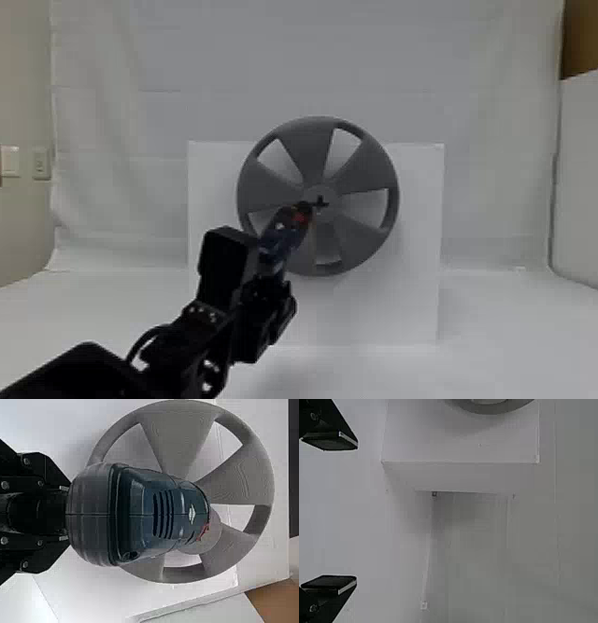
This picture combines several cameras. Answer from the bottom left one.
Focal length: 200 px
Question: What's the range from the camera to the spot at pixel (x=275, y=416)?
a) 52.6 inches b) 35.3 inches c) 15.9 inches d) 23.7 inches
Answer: b

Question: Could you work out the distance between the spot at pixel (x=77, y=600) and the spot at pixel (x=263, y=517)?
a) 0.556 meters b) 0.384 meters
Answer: b

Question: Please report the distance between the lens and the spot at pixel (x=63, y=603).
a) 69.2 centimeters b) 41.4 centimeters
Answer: b

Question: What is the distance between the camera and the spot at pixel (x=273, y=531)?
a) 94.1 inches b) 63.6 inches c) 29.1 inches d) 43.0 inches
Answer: d

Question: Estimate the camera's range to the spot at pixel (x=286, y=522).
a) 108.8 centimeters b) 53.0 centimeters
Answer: a

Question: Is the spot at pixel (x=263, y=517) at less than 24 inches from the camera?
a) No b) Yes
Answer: b

